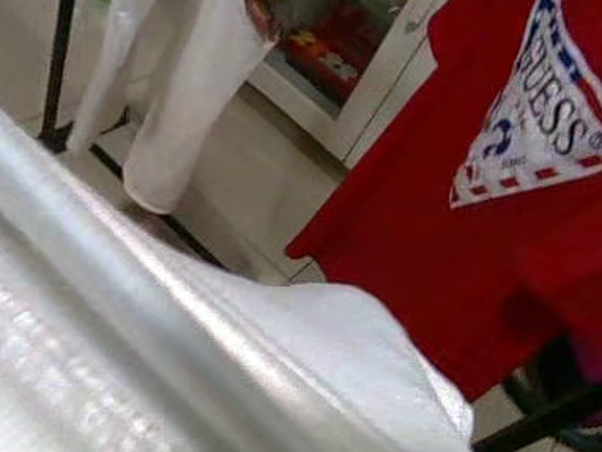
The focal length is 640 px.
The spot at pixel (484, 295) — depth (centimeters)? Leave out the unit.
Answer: 65.0
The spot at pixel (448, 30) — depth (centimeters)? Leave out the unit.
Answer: 75.5
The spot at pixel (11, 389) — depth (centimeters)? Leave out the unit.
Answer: 5.9
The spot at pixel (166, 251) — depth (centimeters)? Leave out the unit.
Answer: 8.4
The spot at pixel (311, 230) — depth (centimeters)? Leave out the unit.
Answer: 98.6
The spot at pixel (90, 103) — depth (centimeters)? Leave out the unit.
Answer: 94.5
